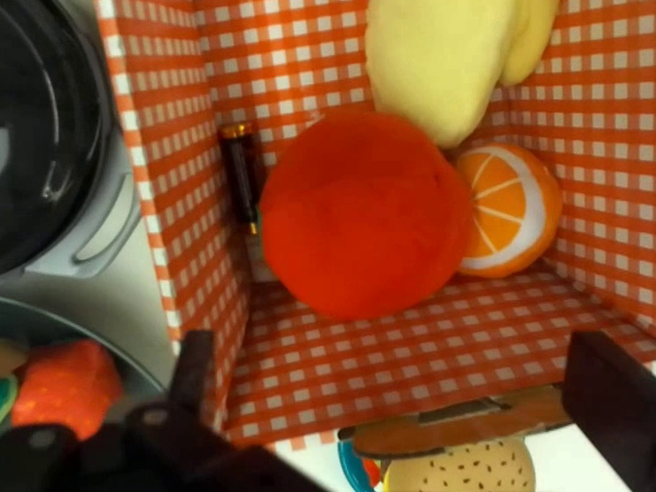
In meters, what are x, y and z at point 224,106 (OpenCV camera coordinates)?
(-0.046, -0.061, 0.285)

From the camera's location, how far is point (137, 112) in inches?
7.45

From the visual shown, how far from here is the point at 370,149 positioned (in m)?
0.24

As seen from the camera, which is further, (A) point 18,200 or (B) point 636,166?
(B) point 636,166

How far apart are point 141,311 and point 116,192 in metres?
0.10

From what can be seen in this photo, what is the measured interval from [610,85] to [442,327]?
10.8cm

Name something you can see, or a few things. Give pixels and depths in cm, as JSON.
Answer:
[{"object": "yellow plush", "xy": [445, 37], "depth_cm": 24.5}, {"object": "checked basket", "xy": [304, 382], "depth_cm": 25.1}, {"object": "big red plush", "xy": [361, 215], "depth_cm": 23.0}]

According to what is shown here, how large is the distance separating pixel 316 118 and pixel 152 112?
0.343ft

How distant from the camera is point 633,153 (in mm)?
242

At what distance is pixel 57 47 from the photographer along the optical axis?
0.20 metres

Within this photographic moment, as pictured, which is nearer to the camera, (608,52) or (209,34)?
(608,52)

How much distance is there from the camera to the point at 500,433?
0.21 meters

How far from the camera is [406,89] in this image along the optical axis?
26.2 centimetres

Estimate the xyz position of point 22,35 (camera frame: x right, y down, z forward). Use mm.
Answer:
(-93, -64, 192)

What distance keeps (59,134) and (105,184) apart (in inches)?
0.94

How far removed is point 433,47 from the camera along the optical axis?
9.76 inches

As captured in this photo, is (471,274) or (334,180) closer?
(334,180)

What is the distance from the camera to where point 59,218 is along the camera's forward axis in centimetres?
20.9
